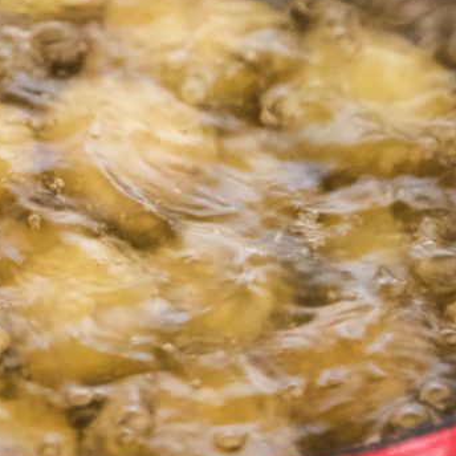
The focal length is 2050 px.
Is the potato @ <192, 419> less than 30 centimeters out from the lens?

No.

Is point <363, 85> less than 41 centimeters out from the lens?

No.

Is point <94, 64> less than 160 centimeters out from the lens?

Yes.

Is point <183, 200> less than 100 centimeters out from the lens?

Yes.

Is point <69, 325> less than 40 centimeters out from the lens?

No.

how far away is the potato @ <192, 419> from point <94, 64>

20.9 centimeters.

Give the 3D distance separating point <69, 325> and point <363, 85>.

18.2 centimeters.

